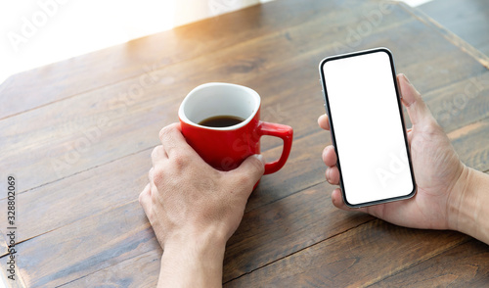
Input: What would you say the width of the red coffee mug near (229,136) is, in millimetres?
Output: About 86 millimetres
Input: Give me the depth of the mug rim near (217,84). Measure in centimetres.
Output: About 73 centimetres
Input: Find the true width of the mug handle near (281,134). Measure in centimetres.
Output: About 3 centimetres
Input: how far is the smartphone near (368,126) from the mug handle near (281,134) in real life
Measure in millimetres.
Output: About 88 millimetres
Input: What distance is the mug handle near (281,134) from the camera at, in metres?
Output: About 0.71 metres
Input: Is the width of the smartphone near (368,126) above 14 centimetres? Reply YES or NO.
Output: NO
